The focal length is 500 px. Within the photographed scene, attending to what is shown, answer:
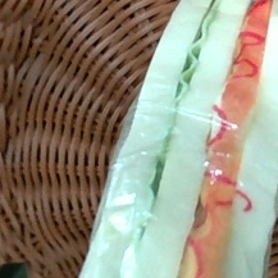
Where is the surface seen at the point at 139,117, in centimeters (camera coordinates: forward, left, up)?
(16.2, 0.0, 0.7)

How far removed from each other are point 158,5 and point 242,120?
0.084 meters

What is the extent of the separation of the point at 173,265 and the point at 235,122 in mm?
48

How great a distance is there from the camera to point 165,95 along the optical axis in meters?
0.165

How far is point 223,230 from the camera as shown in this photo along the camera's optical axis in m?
0.137

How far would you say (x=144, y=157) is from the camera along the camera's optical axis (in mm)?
153

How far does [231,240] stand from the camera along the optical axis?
5.38 inches

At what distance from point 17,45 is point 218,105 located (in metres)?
0.109

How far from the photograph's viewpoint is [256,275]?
0.137m

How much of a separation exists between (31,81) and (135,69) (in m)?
0.048

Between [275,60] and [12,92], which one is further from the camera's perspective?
[12,92]

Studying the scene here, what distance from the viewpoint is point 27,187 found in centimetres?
24.6

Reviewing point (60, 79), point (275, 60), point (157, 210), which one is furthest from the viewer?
point (60, 79)

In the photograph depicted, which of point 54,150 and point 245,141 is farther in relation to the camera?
point 54,150

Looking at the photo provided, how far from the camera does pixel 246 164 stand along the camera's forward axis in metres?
0.146

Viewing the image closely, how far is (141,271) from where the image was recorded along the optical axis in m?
0.133

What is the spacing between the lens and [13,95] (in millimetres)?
237

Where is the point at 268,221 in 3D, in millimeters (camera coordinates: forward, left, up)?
(142, -38, -24)

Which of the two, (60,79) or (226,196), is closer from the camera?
(226,196)

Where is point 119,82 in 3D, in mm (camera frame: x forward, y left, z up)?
(226, 8, 25)

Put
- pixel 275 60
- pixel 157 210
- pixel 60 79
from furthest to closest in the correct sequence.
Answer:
pixel 60 79
pixel 275 60
pixel 157 210

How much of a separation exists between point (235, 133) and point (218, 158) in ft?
0.033
